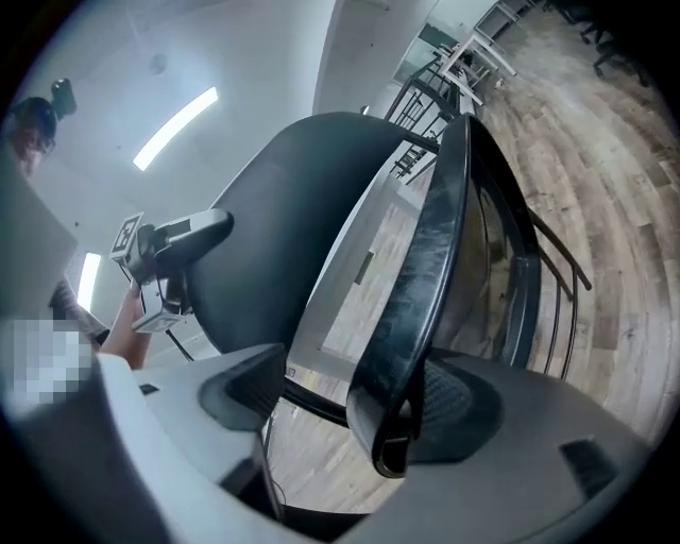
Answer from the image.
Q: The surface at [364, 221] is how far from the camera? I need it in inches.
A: 15 in.
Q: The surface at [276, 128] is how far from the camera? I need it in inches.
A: 116 in.
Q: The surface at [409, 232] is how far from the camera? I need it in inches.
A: 73 in.
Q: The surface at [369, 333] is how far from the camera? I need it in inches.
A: 62 in.
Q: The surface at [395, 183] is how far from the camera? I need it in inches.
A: 17 in.
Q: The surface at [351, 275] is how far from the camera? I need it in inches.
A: 15 in.
